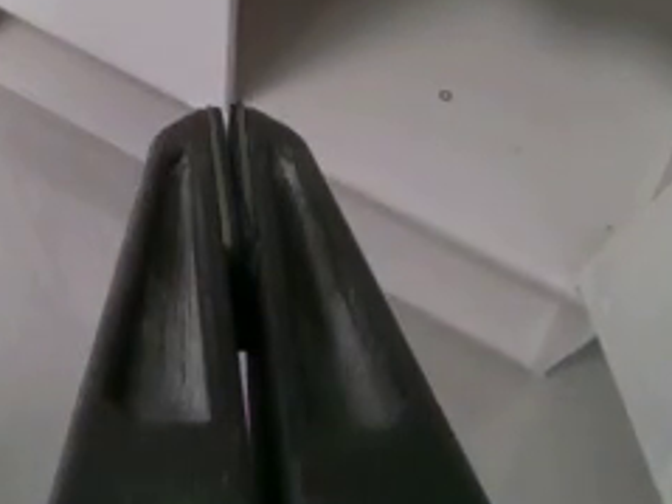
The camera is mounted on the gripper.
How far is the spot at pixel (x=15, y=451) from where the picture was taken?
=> The depth is 0.672 m.
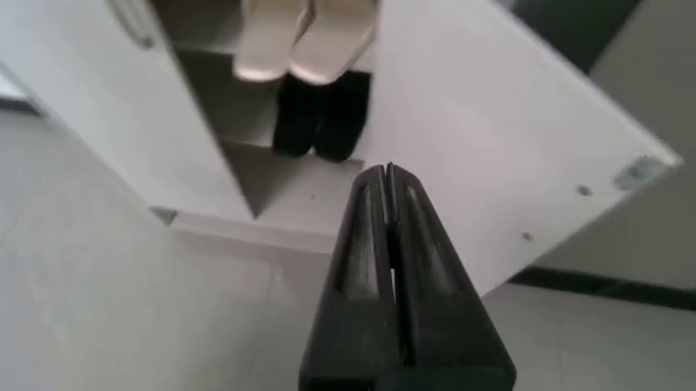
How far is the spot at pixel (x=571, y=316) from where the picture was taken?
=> The depth is 0.993 m.
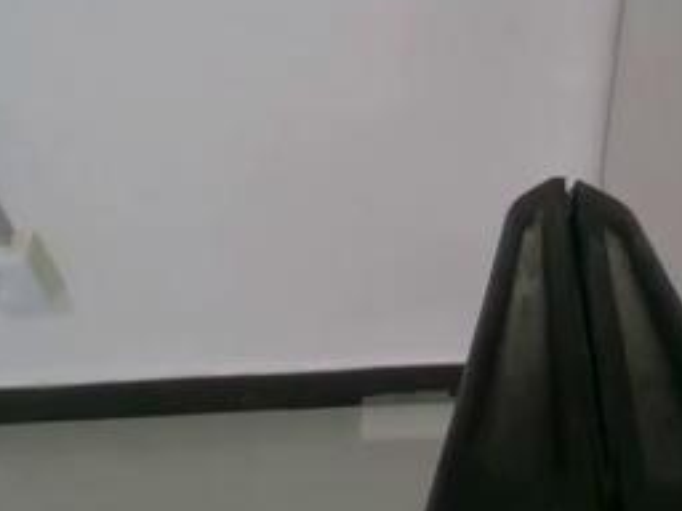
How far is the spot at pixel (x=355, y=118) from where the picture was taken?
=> The depth is 0.757 m.
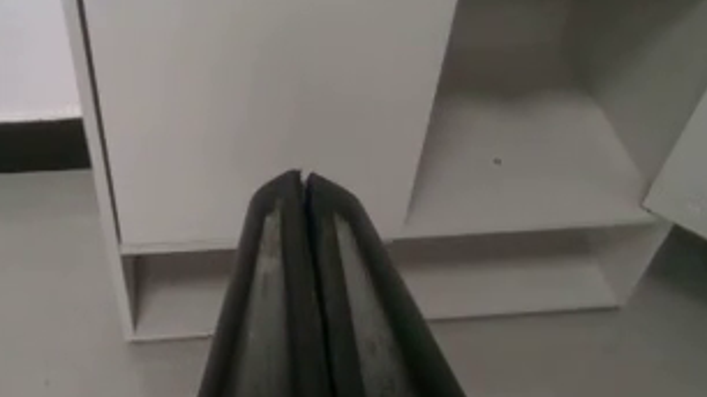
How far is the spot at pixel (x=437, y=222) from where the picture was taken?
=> The depth is 0.712 m.
